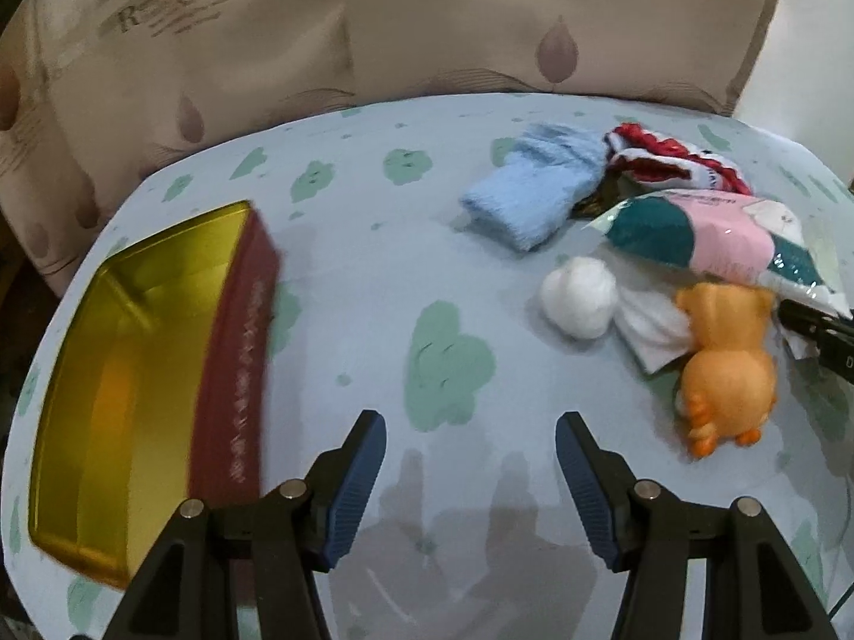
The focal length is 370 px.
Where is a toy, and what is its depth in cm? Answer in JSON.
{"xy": [729, 381], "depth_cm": 12.6}
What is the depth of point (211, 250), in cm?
22.3
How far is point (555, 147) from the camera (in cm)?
23.1
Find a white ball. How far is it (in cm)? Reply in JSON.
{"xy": [580, 293], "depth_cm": 16.5}
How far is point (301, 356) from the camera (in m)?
0.187
